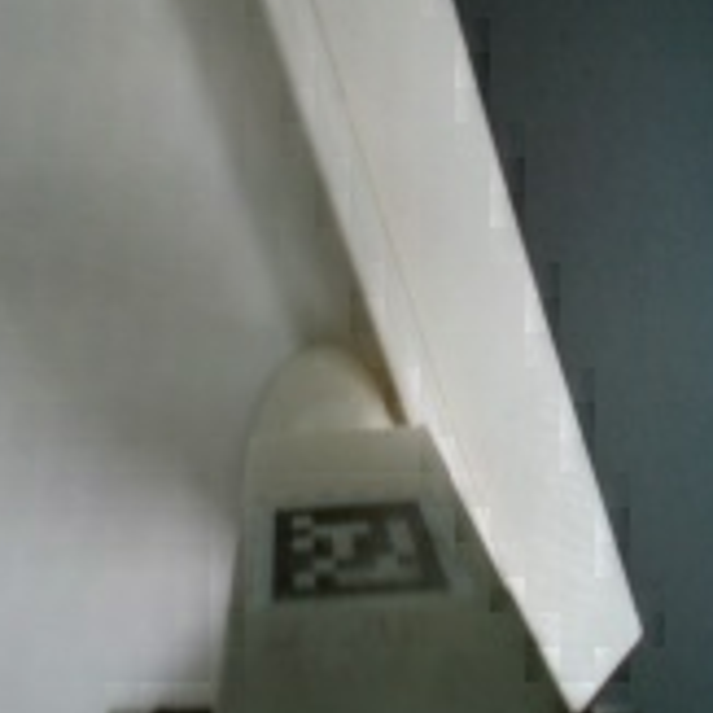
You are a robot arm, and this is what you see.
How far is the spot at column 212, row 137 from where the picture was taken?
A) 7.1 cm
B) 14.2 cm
B
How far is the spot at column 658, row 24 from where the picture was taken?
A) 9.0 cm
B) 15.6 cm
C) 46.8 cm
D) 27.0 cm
B
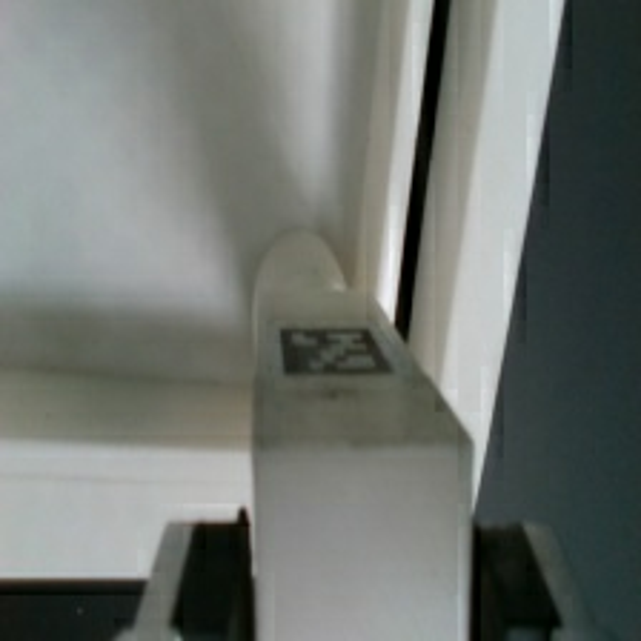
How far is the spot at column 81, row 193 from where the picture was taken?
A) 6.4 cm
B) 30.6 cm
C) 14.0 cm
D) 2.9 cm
C
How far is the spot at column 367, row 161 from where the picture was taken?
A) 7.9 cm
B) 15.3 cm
B
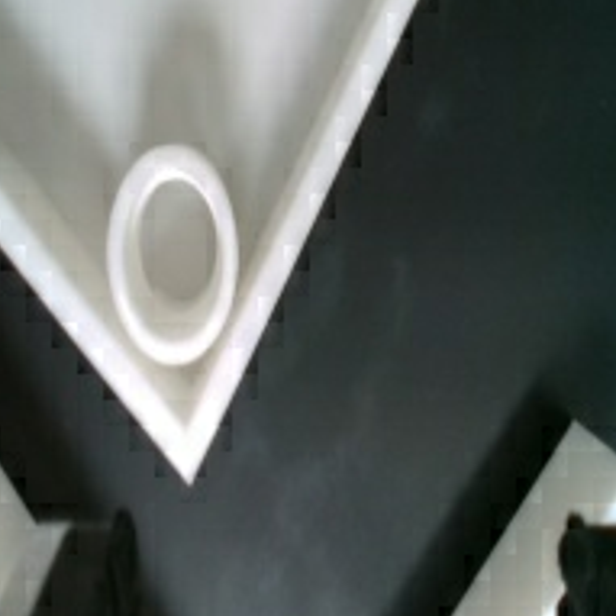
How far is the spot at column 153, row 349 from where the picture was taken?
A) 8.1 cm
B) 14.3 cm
B
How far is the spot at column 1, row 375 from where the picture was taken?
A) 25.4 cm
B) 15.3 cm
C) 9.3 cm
B
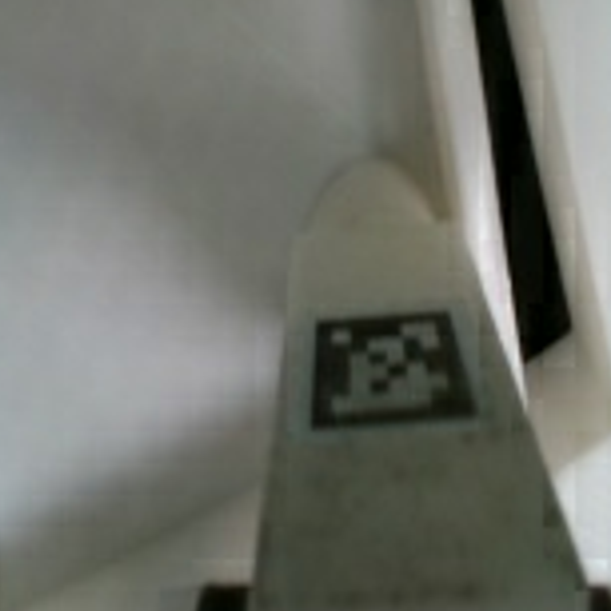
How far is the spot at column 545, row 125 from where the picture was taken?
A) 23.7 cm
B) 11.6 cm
B
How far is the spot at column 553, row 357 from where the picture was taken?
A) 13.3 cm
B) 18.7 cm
A
